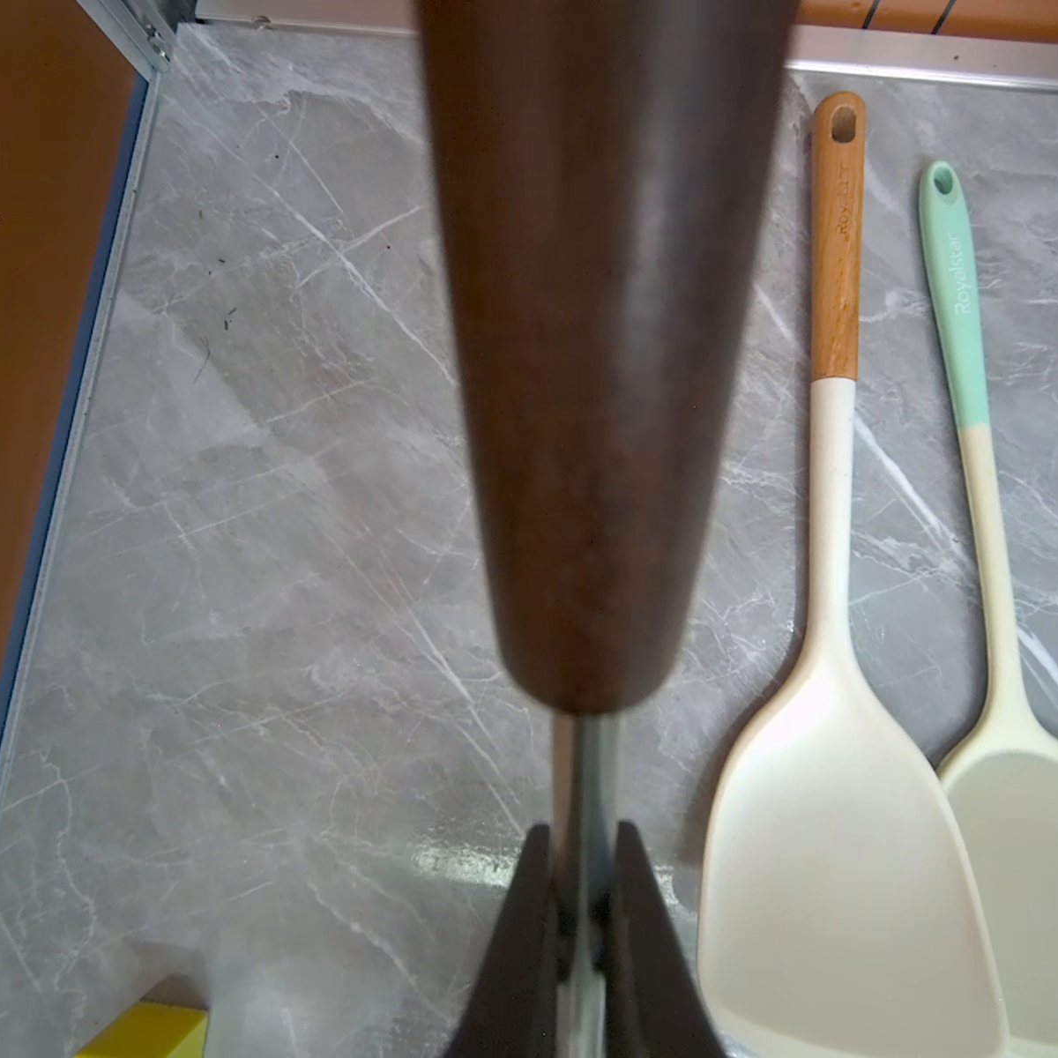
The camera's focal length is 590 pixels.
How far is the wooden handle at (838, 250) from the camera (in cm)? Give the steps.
Real size ≈ 12.0 cm
Opposite edges: (838, 376), (839, 92)
Size in the image = √((839 − 838)² + (376 − 92)²) = 284 px
Distance = focal length × real size ÷ size in the image = 590 × 12.0 ÷ 284 = 24.9 cm
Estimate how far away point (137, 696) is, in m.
0.246
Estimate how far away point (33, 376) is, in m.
0.286
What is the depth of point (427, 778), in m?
0.238
